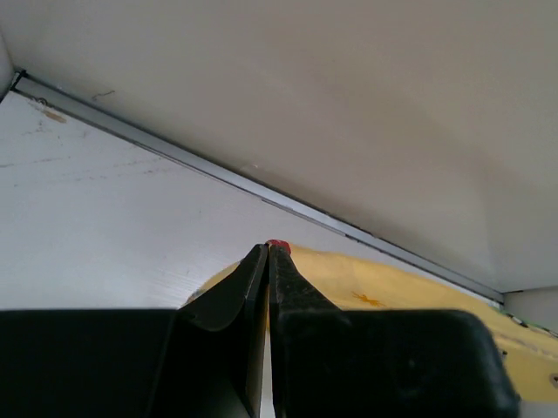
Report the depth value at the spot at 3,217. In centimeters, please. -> approximately 41.3 cm
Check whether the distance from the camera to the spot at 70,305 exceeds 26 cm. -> yes
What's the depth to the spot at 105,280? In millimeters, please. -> approximately 447 mm
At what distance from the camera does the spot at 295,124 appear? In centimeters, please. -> approximately 46.5 cm
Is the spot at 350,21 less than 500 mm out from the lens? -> yes
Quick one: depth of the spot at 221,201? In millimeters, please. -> approximately 564 mm
